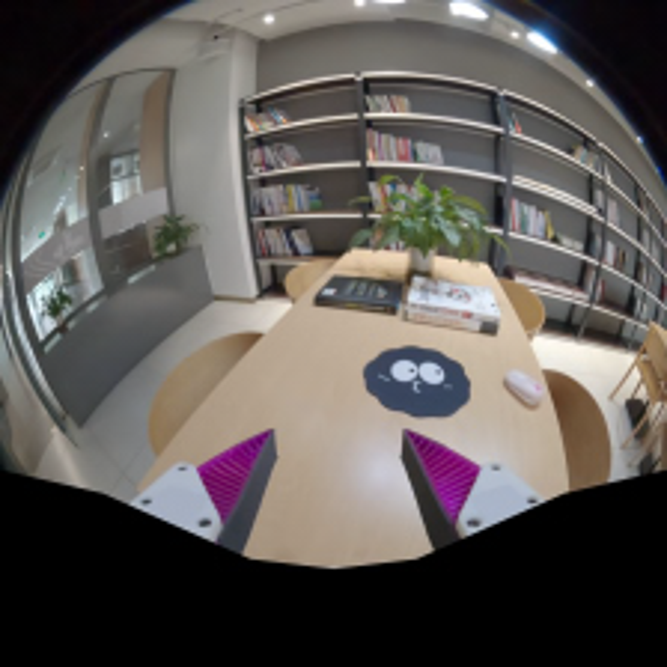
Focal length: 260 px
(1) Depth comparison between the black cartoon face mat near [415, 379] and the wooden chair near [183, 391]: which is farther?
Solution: the wooden chair
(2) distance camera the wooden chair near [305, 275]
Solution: 1145 mm
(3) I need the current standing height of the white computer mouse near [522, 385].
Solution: 37 mm
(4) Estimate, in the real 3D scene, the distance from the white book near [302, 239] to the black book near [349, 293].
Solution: 1756 mm
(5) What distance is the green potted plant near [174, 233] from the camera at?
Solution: 2137 mm
